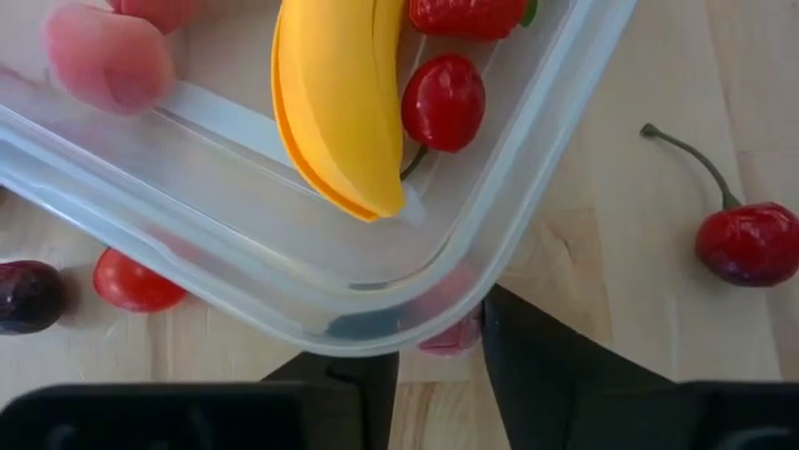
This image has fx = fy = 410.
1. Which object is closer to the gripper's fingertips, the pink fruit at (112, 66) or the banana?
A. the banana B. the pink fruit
A. the banana
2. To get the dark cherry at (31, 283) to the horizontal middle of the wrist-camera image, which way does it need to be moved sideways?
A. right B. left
A. right
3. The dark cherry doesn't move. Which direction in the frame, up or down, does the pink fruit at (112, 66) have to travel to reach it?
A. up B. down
B. down
